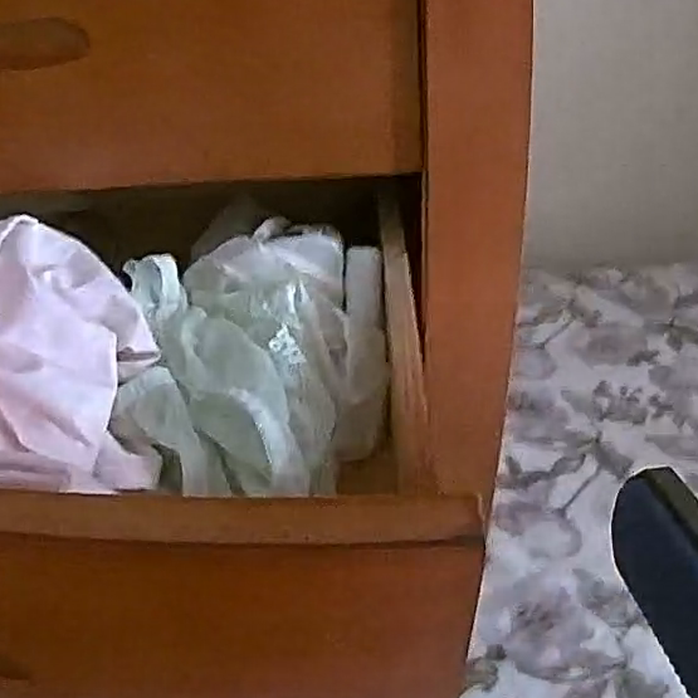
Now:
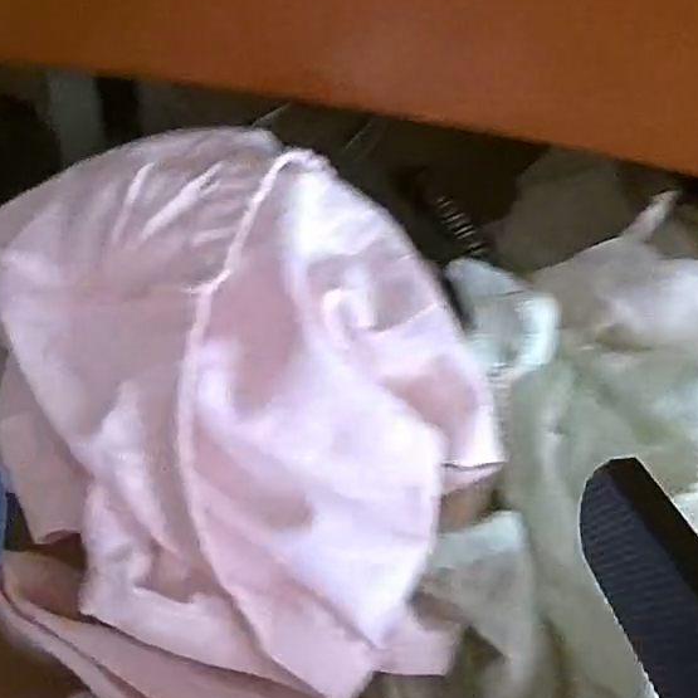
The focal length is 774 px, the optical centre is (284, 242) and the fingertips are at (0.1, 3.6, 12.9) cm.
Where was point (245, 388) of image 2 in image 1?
[0, 319]
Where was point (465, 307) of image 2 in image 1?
[129, 276]
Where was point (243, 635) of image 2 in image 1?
[11, 437]
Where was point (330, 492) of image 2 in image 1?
[54, 364]
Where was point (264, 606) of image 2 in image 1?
[22, 424]
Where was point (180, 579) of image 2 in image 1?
out of view
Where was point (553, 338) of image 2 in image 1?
[177, 278]
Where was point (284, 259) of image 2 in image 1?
[20, 259]
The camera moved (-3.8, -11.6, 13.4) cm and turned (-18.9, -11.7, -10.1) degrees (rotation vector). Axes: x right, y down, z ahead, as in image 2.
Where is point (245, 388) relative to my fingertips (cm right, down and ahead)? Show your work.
In image 1: (0, 319)
Lens distortion: noticeable, but triangulation still works here
With the camera's turn undone = (0, 319) rotated by (18.9, 11.7, 10.1) degrees = (177, 26)
Disparity in y = 26 - 388 = -362 px
Pixels from centre = 26 - 242 = -216 px
Depth = (focal length * move down - pixels from centre * move ahead) / disparity = (774 * (-11.6) - (-216) * 13.4) / (-362) = (-8978.4 - (-2894.4)) / (-362) = -6084 / (-362) = 16.8 cm
Right of the camera = (x - centre x) * depth / focal length = (245 - 284) * 16.8 / 774 = -0.8 cm
Down from the camera = (y - centre y) * depth / focal length = (388 - 242) * 16.8 / 774 = 3.2 cm
Offset = (right, down, depth) - fingertips = (-0.8, 3.2, 16.8) - (0.1, 3.6, 12.9) = (-0.9, -0.4, 3.9) cm
Would the fingertips close on that exact spot? no
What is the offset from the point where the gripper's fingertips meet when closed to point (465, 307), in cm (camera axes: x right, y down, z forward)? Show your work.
In image 1: (129, 276)
Lens distortion: small
With the camera's turn undone = (129, 276) rotated by (18.9, 11.7, 10.1) degrees = (306, 2)
Disparity in y = 2 - 307 = -305 px
Pixels from centre = 2 - 242 = -240 px
Depth = (focal length * move down - pixels from centre * move ahead) / disparity = (774 * (-11.6) - (-240) * 13.4) / (-305) = (-8978.4 - (-3216)) / (-305) = -5762.4 / (-305) = 18.9 cm
Right of the camera = (x - centre x) * depth / focal length = (465 - 284) * 18.9 / 774 = 4.4 cm
Down from the camera = (y - centre y) * depth / focal length = (307 - 242) * 18.9 / 774 = 1.6 cm
Offset = (right, down, depth) - fingertips = (4.4, 1.6, 18.9) - (0.1, 3.6, 12.9) = (4.3, -2.0, 6.0) cm
Would the fingertips close on that exact spot? no
